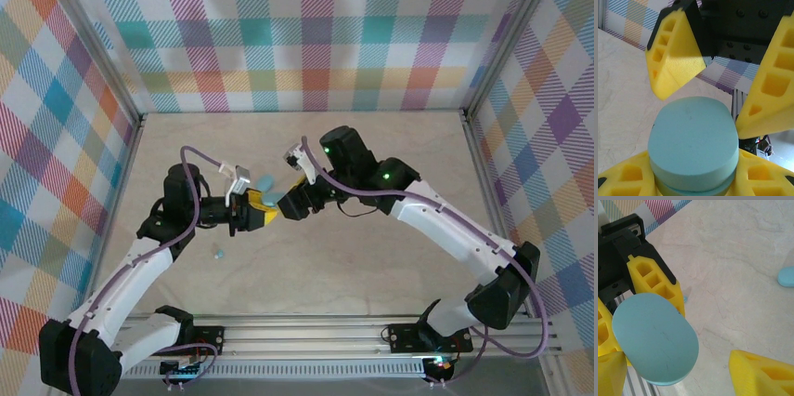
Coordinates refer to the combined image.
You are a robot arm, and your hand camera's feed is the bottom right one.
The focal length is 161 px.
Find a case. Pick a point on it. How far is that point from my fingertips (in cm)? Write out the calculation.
Where the fingertips would meet: pixel (677, 358), depth ≈ 9.3 cm
Case: pixel (655, 339), depth ≈ 9.3 cm
Forward = object depth - fingertip depth = 9.3 - 9.3 = 0.0 cm
Right of the fingertips ≈ -1.3 cm
Down from the fingertips ≈ -1.1 cm
Distance = √(forward² + right² + down²) = √(0.0² + (-1.3)² + (-1.1)²) = 1.7 cm
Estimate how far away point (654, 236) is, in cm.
58.6
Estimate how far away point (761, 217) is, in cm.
43.7
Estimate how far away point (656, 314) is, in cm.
9.9
